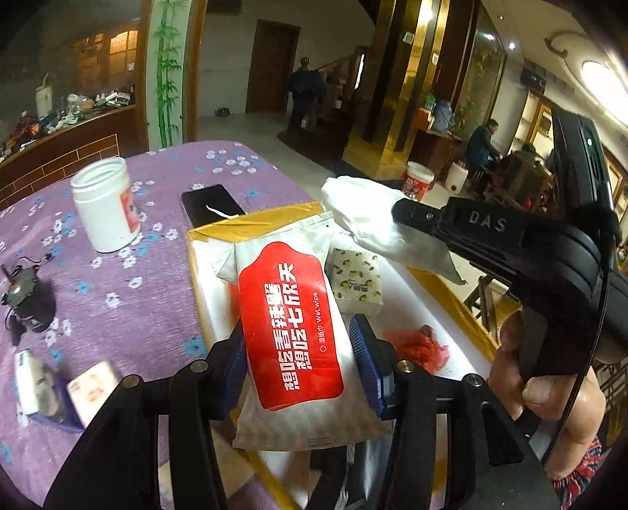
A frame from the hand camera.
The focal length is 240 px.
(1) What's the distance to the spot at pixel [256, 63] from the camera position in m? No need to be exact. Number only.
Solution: 3.4
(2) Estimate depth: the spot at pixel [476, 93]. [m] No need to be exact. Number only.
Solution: 2.2
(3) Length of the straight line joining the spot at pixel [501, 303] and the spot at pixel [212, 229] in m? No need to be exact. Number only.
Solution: 1.0
